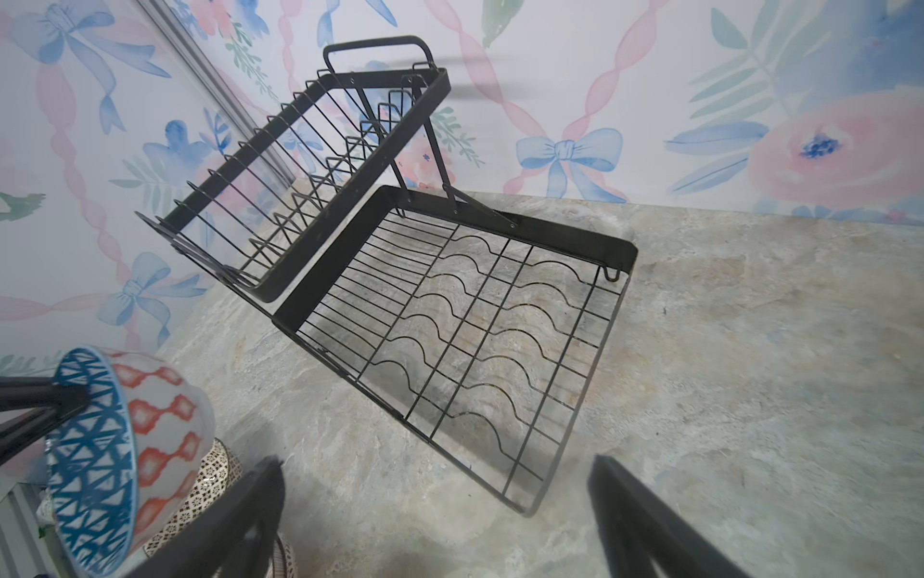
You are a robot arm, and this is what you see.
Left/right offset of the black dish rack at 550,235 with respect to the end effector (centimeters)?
right 15.1
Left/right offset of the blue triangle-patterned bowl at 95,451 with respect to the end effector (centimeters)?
left 22.7
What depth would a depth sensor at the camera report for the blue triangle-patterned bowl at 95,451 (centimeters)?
21.6
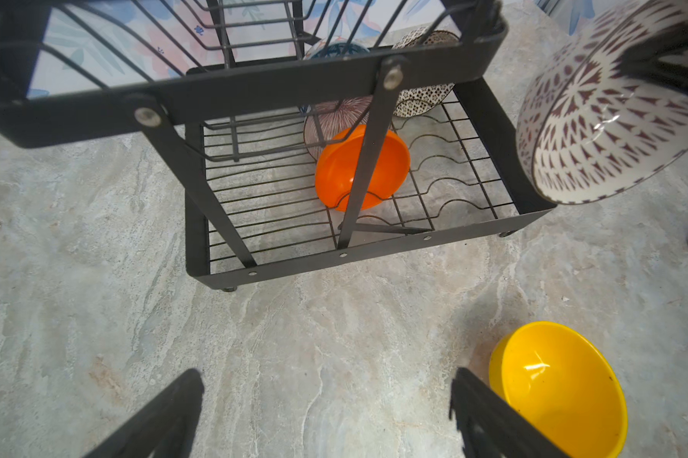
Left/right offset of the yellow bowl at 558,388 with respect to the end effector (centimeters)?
right 24.4
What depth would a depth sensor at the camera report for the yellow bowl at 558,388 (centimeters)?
26.8
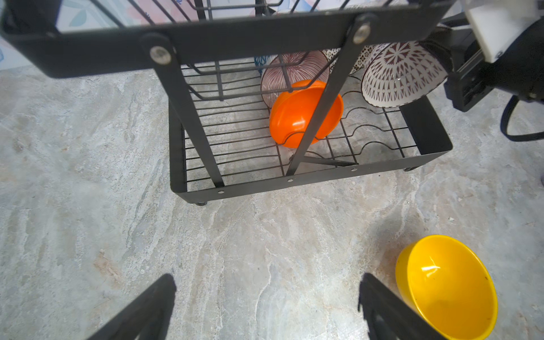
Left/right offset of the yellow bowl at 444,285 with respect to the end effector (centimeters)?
right 25.6
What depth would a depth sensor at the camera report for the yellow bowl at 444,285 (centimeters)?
27.1
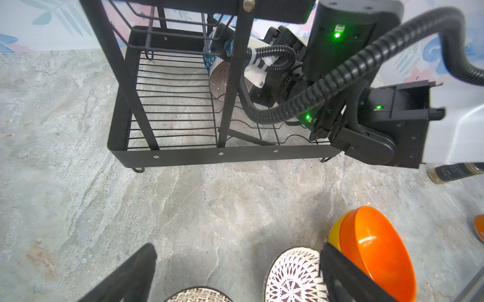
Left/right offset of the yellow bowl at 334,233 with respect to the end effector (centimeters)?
right 15.3
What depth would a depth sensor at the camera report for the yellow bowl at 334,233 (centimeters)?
26.4
